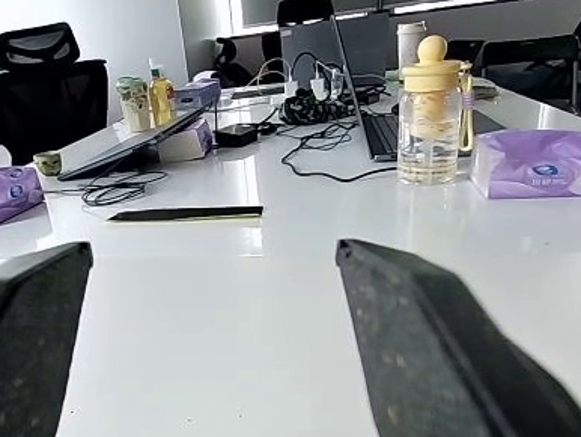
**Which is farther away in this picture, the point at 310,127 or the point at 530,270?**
point at 310,127

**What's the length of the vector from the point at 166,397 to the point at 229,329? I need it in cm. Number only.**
8.3

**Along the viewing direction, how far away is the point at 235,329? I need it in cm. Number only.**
36.7

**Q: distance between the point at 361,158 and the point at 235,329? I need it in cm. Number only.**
50.2

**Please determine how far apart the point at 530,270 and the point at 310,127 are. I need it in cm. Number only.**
71.4

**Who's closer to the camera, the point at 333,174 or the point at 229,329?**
point at 229,329

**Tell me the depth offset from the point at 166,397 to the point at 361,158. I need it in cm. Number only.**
50.4

